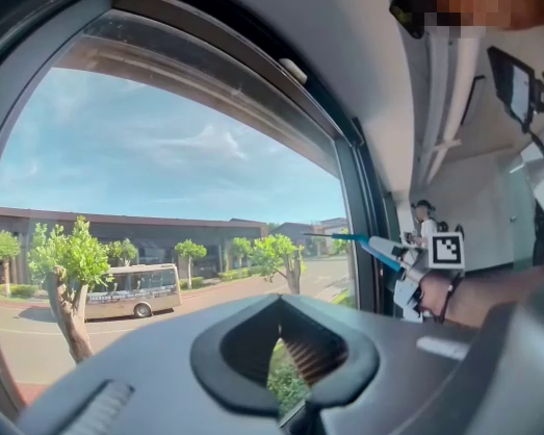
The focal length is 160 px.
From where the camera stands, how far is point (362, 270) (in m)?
0.50

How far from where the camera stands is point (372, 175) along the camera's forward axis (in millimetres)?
525

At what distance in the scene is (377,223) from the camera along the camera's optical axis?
19.57 inches

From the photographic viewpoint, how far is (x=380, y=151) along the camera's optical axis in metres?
0.76

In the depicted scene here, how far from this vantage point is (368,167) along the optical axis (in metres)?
0.53

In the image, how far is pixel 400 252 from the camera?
0.774ft

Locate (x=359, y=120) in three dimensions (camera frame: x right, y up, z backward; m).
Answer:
(0.362, 0.408, -0.544)

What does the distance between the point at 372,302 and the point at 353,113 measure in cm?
72.1

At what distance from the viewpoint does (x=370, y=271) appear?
0.49 meters

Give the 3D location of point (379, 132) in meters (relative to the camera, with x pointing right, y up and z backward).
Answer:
(0.511, 0.410, -0.612)

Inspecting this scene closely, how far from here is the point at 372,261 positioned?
489mm

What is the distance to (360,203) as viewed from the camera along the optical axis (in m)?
0.52

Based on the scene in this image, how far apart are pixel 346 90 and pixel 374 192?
0.37 m

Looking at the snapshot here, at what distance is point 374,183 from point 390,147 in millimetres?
438

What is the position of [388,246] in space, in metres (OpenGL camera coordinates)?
(0.230, -0.056, -0.264)

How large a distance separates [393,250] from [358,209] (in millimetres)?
302

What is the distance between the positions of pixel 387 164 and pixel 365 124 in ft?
1.73
